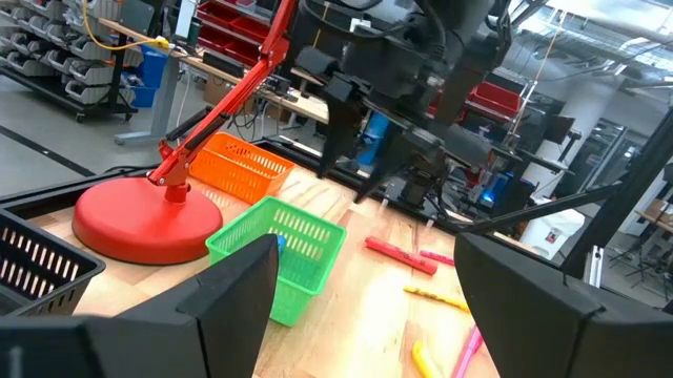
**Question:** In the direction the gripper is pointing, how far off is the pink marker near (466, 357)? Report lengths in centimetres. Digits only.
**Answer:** 19.8

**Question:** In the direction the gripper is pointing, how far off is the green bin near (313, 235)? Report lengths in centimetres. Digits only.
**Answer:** 29.7

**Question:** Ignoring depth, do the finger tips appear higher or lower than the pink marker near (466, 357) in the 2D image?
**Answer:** Higher.

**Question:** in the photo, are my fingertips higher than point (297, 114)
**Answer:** No.

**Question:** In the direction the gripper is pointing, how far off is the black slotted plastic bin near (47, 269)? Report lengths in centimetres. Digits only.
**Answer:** 11.7

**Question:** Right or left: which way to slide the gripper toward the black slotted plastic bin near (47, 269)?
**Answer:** left

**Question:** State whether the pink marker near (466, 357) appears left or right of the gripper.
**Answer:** right

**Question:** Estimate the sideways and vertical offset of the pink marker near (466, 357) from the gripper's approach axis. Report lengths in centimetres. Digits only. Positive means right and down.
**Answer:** [13.2, 25.0]

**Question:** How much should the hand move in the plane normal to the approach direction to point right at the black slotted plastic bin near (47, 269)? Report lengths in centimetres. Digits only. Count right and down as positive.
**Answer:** [-22.6, 8.3]

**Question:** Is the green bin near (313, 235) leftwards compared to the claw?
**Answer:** Yes.

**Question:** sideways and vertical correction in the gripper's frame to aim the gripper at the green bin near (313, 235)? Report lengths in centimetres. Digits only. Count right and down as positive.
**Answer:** [-4.4, 14.7]

